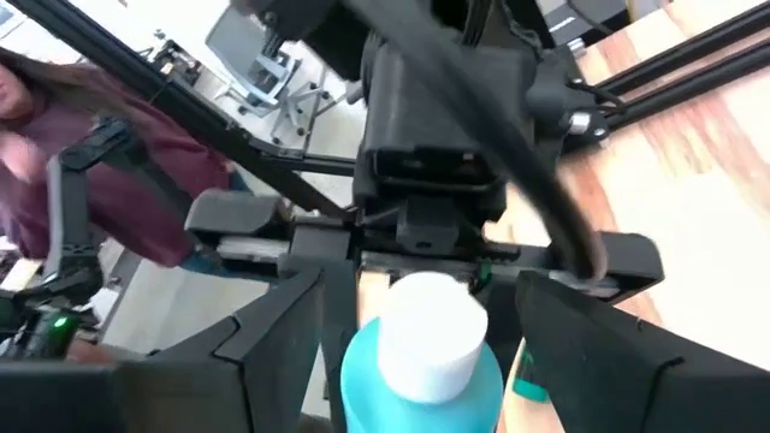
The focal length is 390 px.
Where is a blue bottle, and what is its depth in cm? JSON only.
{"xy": [421, 371], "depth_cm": 9.2}
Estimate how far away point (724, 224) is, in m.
0.367
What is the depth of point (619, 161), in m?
0.468
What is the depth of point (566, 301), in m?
0.083
